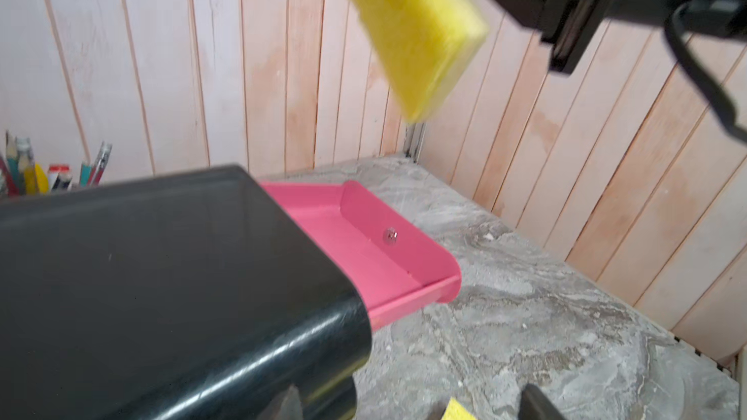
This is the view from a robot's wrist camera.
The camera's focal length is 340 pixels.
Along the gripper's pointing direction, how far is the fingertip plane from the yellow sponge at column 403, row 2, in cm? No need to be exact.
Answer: 13 cm
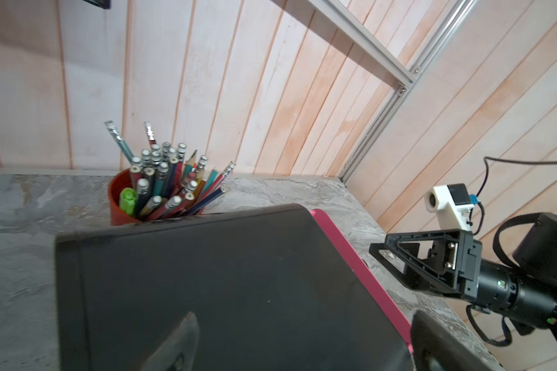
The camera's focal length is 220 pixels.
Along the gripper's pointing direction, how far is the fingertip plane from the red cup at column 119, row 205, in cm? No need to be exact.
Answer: 12 cm
